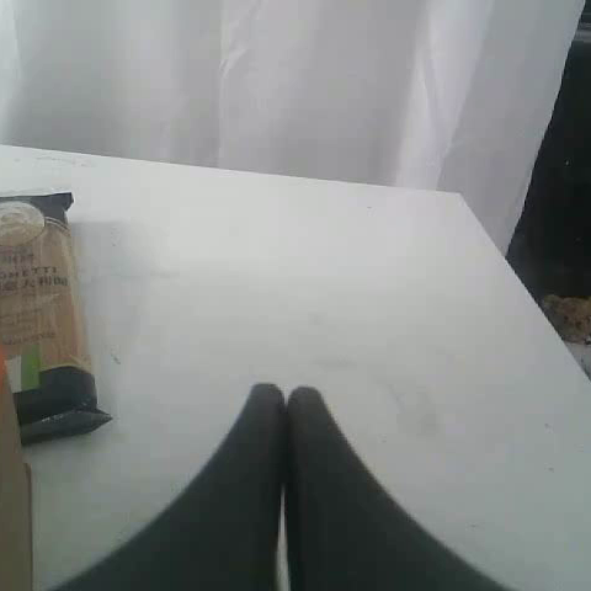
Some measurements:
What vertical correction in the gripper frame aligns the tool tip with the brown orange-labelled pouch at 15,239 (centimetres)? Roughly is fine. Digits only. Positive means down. 7
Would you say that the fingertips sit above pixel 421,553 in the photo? yes
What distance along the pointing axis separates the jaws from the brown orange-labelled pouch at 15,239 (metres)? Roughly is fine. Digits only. 0.35
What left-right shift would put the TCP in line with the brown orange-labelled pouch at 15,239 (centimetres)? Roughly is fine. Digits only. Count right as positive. -20
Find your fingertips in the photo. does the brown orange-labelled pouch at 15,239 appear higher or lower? higher
